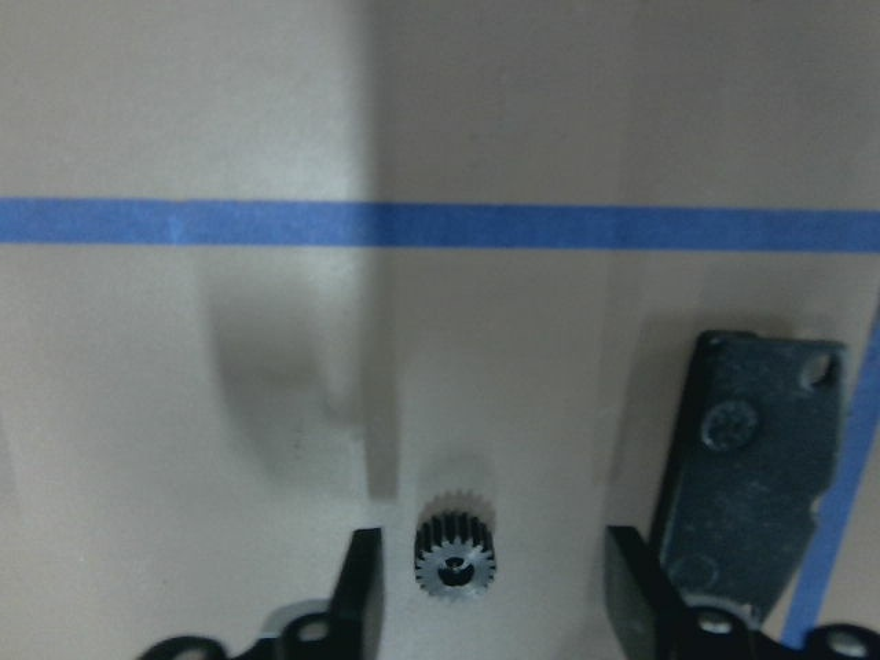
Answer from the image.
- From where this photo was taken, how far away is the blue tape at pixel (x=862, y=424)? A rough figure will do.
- 7 inches
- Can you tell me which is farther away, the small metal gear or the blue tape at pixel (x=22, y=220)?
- The small metal gear
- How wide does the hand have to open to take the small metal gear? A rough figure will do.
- 1 inch
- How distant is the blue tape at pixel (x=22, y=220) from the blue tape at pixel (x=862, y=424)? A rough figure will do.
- 9 inches
